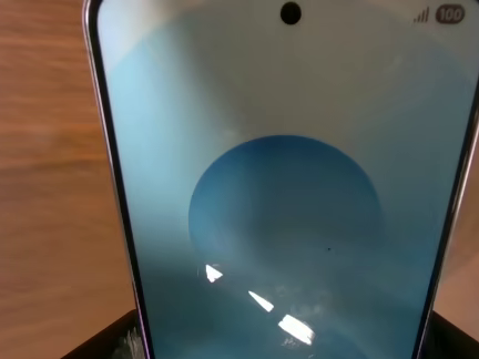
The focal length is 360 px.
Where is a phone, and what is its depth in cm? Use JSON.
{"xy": [289, 109], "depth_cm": 6.7}
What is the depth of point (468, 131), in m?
0.069
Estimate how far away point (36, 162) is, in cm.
11.9
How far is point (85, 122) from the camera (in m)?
0.119
